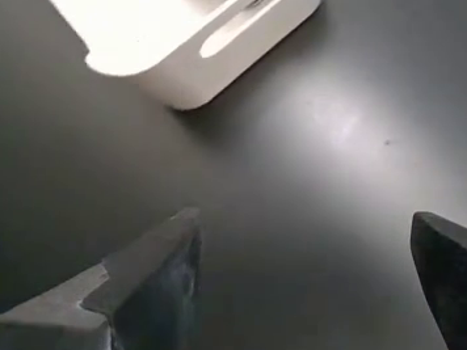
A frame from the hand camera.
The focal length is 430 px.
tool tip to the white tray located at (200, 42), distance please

The Euclidean distance from the gripper fingertips to the white tray located at (200, 42) is 11cm.

